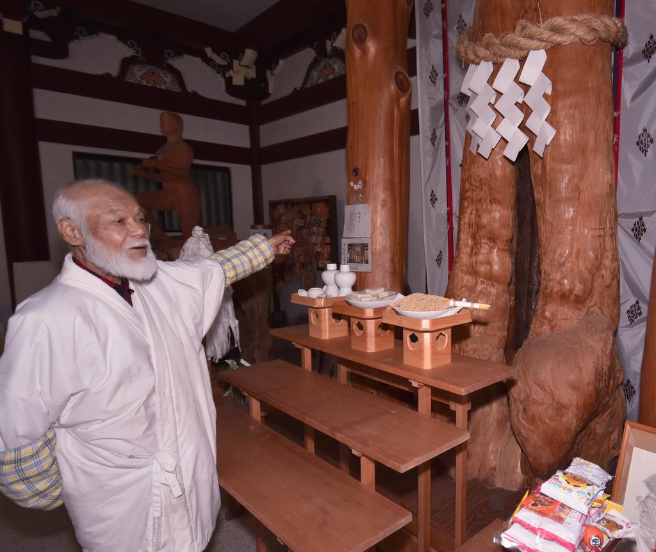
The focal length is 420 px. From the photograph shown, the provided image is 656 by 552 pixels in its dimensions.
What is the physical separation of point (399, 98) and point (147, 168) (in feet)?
11.9

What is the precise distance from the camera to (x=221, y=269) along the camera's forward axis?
1.92 metres

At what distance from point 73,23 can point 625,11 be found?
16.3 feet

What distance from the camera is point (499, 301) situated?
2.18m

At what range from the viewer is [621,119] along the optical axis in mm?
2152

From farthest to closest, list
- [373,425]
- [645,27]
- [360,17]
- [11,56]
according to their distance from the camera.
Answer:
[11,56] → [360,17] → [645,27] → [373,425]

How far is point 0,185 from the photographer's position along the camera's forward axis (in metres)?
4.14

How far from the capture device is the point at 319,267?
16.3ft

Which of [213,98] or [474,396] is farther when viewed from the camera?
[213,98]

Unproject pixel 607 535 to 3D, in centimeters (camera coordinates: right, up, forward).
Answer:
(77, -72, 117)

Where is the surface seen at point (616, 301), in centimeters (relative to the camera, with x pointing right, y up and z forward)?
(132, -12, 194)

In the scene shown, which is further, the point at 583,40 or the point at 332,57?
the point at 332,57

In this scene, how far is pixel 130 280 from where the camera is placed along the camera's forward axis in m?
1.64

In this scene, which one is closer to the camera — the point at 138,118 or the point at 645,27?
the point at 645,27

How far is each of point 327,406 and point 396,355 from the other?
40cm

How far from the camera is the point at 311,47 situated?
5.04 metres

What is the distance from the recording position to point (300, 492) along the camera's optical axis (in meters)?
1.62

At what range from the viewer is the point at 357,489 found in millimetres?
1635

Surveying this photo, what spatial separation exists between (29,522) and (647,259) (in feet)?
12.2

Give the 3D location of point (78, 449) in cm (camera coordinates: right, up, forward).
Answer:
(-84, -59, 143)

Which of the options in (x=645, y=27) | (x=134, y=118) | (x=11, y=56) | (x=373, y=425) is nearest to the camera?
(x=373, y=425)

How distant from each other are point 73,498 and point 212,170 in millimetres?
4858

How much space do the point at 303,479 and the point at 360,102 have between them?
7.05 feet
